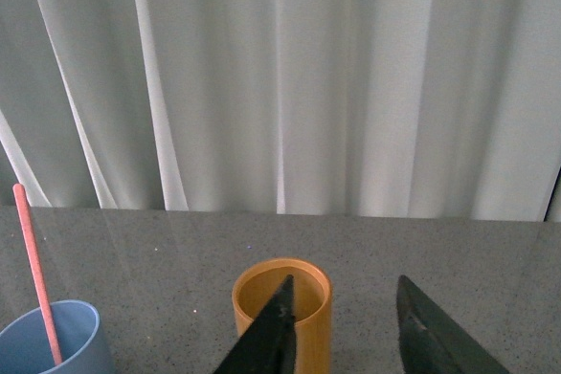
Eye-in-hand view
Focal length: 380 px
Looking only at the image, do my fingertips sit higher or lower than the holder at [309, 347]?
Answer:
Higher
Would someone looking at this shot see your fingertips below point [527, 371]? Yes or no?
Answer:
No
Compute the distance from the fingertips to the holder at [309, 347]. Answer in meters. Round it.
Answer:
0.22 m
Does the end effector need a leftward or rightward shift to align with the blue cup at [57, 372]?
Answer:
Left
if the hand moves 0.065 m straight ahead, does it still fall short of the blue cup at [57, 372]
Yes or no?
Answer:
Yes
